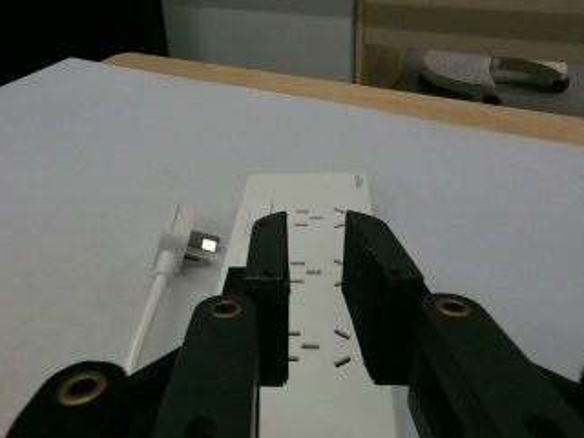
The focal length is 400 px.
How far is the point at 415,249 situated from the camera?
0.252 m

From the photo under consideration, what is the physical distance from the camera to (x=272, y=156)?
345 mm

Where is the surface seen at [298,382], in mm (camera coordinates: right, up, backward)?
(3, -68, -165)

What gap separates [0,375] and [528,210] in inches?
13.04

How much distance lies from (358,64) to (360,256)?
1.466m

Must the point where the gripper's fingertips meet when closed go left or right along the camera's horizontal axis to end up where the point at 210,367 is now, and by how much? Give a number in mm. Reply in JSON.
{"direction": "left", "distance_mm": 18}

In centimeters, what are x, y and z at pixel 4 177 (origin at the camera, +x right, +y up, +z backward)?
(-26.0, 3.7, -35.1)

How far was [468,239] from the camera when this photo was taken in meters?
0.254

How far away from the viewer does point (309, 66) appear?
1497 mm

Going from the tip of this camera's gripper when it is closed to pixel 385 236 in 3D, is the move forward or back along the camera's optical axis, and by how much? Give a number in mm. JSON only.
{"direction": "back", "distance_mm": 22}

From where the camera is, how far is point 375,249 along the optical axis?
3.32 inches

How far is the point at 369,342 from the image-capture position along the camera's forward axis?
0.082 meters

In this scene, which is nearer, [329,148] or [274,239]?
[274,239]

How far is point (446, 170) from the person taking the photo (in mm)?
311

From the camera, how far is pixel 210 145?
0.366 meters

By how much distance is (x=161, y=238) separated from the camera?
227 millimetres

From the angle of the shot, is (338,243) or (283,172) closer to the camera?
(338,243)

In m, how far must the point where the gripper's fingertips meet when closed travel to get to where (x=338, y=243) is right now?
0.115

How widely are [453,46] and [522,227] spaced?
1.219 metres

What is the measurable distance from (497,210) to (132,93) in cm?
41.6

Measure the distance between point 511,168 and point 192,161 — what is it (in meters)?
0.260

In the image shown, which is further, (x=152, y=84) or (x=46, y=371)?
(x=152, y=84)

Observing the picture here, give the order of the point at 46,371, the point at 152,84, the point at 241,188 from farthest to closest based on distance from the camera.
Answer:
1. the point at 152,84
2. the point at 241,188
3. the point at 46,371

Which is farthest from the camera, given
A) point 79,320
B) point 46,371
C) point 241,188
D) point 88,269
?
point 241,188

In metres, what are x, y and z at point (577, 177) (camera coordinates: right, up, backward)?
(0.209, 0.030, -0.293)

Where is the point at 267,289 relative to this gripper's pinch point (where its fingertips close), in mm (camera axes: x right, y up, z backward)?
(-11, -7, 36)

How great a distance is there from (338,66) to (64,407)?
1.534m
